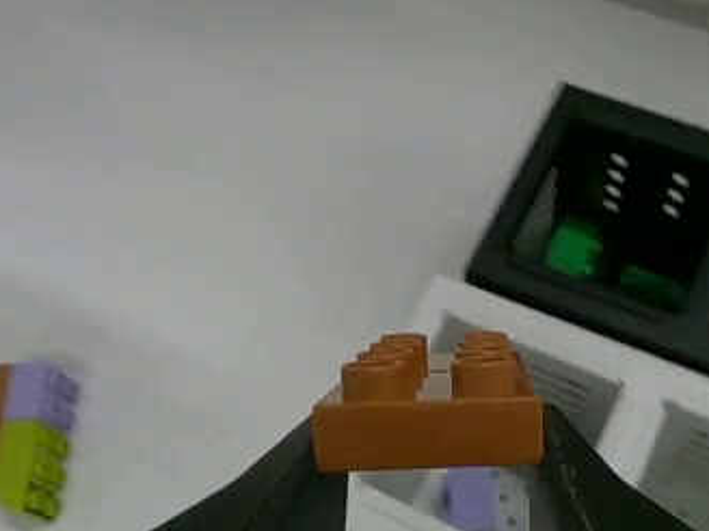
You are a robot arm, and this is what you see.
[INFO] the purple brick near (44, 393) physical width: 0.032 m
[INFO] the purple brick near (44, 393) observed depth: 0.440 m
